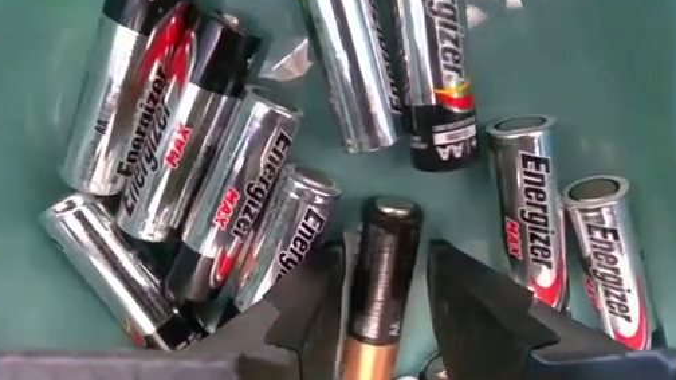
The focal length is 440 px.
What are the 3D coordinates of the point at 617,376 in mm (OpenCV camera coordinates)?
(28, 19, 42)

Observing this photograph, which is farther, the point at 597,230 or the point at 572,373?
the point at 597,230

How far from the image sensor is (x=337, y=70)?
83 millimetres

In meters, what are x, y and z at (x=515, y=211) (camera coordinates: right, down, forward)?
(0.036, 0.004, 0.086)

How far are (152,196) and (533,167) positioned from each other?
0.08 metres

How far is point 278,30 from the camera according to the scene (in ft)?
0.28

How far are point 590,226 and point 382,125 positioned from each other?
4.8 cm

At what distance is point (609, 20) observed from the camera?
8.0 cm

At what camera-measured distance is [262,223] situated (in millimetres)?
92

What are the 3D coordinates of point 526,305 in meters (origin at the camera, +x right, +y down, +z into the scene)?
(0.031, 0.019, 0.071)

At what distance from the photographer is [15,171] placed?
10.0 cm

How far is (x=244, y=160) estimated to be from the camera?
0.09 m

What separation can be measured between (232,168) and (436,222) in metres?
0.05

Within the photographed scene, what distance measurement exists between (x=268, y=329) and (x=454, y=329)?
0.04 meters

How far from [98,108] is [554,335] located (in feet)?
0.29

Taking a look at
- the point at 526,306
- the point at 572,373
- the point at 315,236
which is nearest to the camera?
the point at 572,373

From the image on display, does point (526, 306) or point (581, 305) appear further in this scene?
point (581, 305)

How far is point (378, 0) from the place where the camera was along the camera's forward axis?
8.7 centimetres

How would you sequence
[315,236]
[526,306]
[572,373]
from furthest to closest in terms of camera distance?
[315,236], [526,306], [572,373]

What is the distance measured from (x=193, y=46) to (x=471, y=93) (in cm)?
5.4

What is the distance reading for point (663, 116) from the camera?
0.09 meters

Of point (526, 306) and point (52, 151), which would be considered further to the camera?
point (52, 151)

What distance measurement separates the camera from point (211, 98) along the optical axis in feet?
0.28
